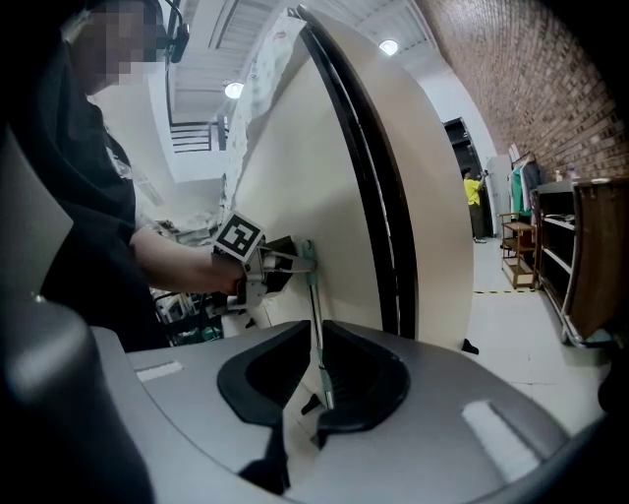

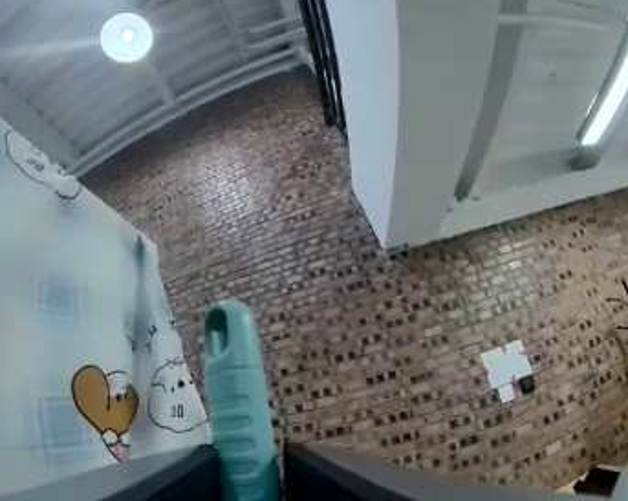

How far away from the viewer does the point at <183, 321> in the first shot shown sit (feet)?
3.6

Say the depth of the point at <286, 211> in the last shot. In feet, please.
7.4

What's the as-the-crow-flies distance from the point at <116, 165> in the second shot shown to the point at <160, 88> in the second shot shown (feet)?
4.0

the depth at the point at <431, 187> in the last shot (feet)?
4.9

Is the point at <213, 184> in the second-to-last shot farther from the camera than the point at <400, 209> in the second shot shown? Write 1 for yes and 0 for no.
1

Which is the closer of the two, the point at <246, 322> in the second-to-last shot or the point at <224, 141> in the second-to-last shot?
point at <246, 322> in the second-to-last shot

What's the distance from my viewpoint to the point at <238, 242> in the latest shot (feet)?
7.1

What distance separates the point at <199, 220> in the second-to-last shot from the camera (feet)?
8.9

